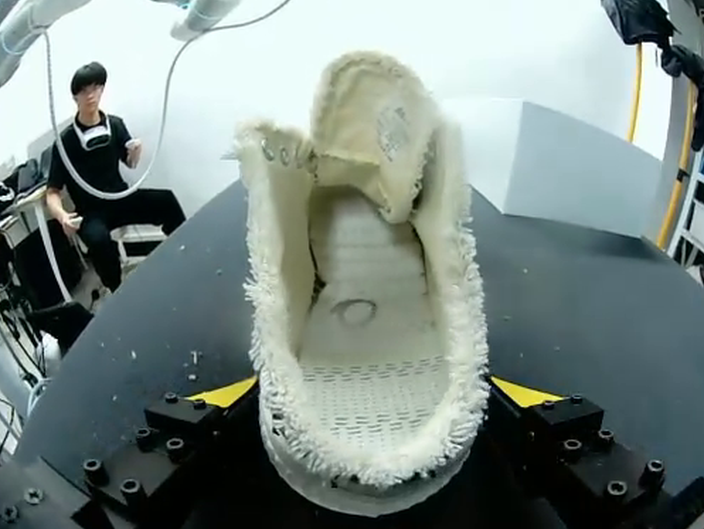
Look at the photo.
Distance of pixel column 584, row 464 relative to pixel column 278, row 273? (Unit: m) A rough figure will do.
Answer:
0.10m
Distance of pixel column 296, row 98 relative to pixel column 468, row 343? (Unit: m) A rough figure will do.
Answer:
1.53m
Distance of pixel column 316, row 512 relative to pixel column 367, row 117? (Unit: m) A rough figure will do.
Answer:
0.18m
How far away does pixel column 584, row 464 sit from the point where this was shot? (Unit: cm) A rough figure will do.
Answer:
4cm
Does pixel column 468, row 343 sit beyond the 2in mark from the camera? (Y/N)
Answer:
Y
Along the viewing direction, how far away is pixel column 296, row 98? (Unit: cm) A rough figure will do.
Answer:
131cm
